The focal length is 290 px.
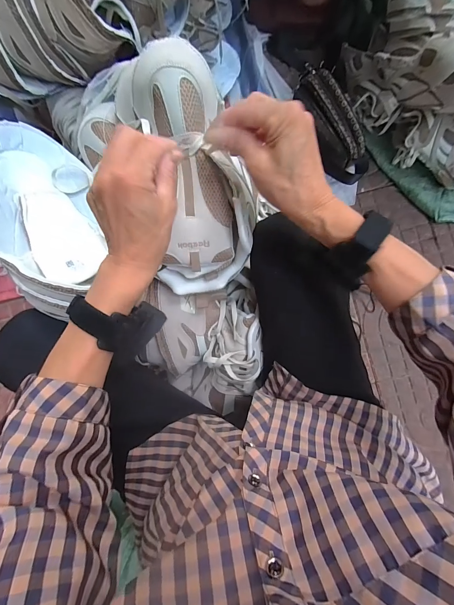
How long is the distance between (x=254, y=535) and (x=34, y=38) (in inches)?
22.79

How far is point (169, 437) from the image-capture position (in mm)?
384

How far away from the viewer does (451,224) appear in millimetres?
753

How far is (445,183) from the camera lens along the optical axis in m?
0.702

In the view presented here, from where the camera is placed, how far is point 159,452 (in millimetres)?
375

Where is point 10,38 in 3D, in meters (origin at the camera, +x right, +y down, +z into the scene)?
(-0.268, -0.327, 0.356)

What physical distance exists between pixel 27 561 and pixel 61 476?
0.048 m

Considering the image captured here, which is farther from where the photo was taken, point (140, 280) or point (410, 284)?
point (140, 280)

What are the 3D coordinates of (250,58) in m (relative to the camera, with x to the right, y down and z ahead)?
(0.059, -0.624, 0.735)

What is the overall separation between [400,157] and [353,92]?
7.72 inches

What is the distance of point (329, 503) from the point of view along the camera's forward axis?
211 mm

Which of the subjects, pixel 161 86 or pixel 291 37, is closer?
pixel 161 86

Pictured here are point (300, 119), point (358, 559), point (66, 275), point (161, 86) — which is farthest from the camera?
point (66, 275)

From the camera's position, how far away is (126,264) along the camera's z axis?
25.0 centimetres

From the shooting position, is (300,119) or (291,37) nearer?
(300,119)

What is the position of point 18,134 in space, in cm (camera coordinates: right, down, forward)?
(-28.8, -23.2, 39.8)

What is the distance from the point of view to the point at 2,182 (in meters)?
0.374

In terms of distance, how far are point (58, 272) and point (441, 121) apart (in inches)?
31.98

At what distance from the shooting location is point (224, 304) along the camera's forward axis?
41.6 cm

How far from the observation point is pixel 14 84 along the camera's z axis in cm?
38.8

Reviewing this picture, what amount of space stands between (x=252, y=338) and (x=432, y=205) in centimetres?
64.5

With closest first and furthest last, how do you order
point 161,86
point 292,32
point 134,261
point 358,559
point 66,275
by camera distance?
point 358,559 < point 134,261 < point 161,86 < point 66,275 < point 292,32

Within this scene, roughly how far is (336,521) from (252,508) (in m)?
0.067
